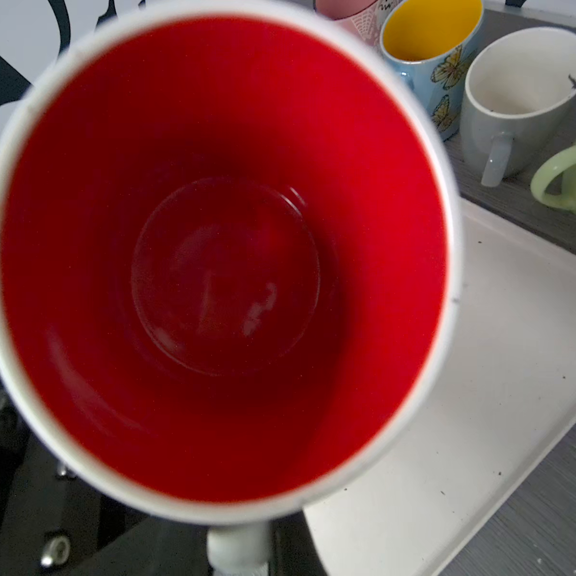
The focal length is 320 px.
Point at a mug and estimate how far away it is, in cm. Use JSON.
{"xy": [528, 73], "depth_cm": 26.9}
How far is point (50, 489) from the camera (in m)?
0.094
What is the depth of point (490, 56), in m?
0.272
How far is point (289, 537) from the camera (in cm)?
7.0
